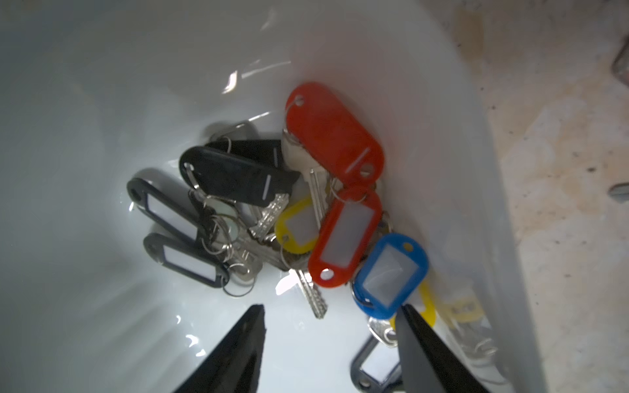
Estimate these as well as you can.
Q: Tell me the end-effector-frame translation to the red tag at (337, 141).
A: right 6 mm / up 66 mm / forward 24 mm
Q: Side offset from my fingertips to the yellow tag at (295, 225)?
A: left 12 mm
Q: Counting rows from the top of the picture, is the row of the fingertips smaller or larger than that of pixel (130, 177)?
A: larger
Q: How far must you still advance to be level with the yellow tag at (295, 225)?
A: 21 mm
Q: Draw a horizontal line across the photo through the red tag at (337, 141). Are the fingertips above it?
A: no
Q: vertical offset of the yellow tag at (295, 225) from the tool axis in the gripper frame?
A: up 30 mm
